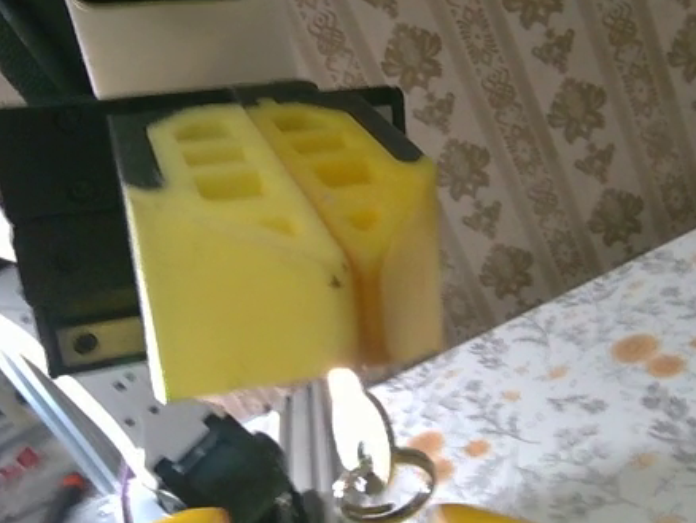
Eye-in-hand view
Going by depth from the camera, is the spot at pixel (410, 283) the nearer one relative to the spot at pixel (685, 412)? Format: JSON
Answer: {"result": true}
Depth reading at the spot at pixel (650, 457)? (in inches) Format: JSON
Answer: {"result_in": 16.8}
How far apart are the spot at pixel (685, 412) and the spot at pixel (283, 479) in real space, point to point? (in inches) Format: JSON
Answer: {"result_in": 11.6}
Which of the two, the spot at pixel (283, 479) or the spot at pixel (490, 75), is further from the camera? Format: JSON
Answer: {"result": "spot at pixel (490, 75)"}
How far is the spot at pixel (410, 283) located from the spot at pixel (490, 75)? (in inches) Format: JSON
Answer: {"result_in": 25.6}
